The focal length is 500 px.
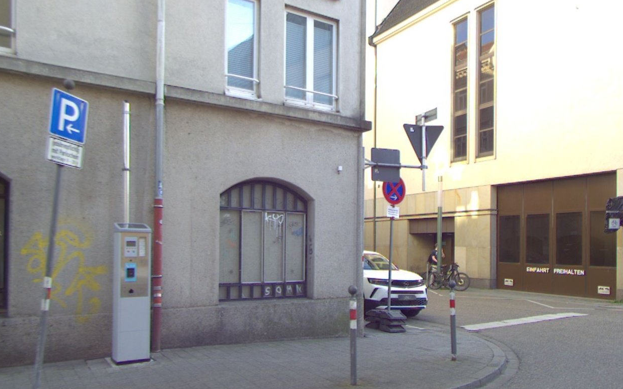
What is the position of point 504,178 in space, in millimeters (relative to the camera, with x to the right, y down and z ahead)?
(7593, -576, 20085)

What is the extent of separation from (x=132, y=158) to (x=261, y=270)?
102 inches

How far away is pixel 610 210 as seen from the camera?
1584cm

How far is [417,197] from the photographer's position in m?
24.1

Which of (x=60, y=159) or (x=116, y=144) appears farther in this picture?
(x=116, y=144)

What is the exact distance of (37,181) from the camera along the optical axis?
6025 mm

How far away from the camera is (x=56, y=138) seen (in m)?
4.66

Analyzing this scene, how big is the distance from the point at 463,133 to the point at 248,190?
16.0 metres

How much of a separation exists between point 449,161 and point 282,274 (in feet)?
52.4

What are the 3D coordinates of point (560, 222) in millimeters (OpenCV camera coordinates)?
(9093, 1003, 18614)

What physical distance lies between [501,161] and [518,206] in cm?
180

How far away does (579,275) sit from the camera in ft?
58.1

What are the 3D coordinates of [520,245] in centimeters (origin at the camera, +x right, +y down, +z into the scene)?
(816, 196, 1976)

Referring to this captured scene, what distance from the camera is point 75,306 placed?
613cm

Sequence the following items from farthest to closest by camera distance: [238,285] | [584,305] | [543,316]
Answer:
[584,305]
[543,316]
[238,285]

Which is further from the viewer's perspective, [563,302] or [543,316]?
[563,302]

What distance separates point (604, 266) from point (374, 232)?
1207cm

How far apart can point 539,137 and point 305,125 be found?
44.4 ft

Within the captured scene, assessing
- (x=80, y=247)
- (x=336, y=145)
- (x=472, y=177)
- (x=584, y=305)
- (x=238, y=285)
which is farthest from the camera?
(x=472, y=177)

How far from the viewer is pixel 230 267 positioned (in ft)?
25.3

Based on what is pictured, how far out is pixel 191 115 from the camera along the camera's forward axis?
7.20 m

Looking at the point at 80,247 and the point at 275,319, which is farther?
the point at 275,319

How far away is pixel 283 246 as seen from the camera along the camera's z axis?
821 cm
